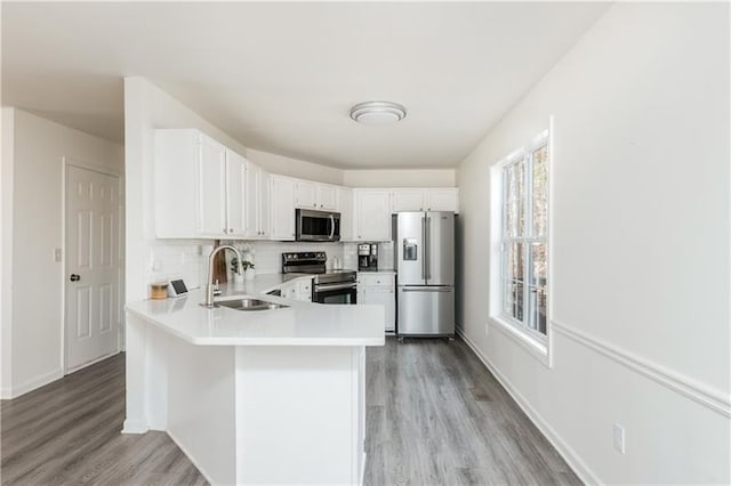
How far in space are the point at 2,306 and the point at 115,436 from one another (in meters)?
1.75

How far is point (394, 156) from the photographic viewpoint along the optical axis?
17.4ft

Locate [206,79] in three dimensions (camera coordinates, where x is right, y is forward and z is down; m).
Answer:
(-1.10, 2.84, -1.13)

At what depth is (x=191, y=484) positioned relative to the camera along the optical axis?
2.17 meters

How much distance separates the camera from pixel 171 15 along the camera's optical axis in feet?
6.67

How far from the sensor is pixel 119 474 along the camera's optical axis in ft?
7.45

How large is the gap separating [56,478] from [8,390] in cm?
170

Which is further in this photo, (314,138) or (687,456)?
(314,138)

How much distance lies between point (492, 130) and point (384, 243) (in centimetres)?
265

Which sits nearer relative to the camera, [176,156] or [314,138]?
[176,156]

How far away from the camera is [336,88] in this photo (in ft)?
9.77

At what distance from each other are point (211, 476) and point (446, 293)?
12.6 ft

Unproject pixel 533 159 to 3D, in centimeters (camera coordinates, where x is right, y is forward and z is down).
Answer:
(132, 322, -66)

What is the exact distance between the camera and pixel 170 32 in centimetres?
221

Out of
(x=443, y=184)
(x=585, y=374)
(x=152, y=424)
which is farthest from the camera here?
(x=443, y=184)

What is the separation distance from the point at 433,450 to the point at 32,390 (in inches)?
136

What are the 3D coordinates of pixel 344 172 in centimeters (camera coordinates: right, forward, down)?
(-32, 628, -107)

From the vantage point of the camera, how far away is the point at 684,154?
1497mm

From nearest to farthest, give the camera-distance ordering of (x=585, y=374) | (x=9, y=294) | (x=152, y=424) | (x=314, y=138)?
1. (x=585, y=374)
2. (x=152, y=424)
3. (x=9, y=294)
4. (x=314, y=138)

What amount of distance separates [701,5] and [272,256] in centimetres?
464

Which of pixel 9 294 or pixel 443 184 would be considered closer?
pixel 9 294

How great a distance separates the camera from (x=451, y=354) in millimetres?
4730

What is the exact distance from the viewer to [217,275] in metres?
4.15
